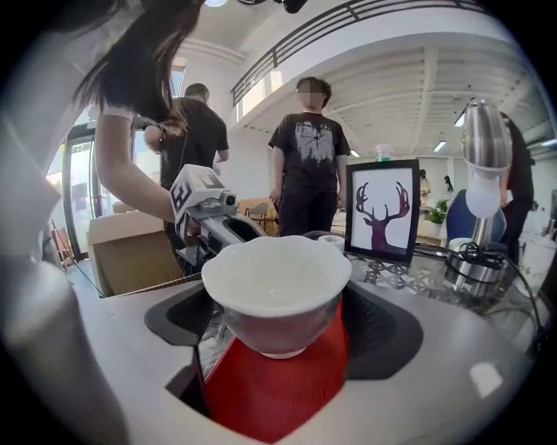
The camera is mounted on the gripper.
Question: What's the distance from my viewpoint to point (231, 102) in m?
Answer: 2.59 m

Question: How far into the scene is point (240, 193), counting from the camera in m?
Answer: 3.22 m

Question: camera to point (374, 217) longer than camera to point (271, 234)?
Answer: No

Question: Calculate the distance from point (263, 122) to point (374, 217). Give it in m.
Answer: 3.67 m

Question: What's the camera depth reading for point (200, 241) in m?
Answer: 0.19 m

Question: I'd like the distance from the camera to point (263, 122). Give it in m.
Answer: 2.88 m

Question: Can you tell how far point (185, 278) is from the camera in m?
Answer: 0.20 m

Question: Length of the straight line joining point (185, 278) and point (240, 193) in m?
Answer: 3.22 m

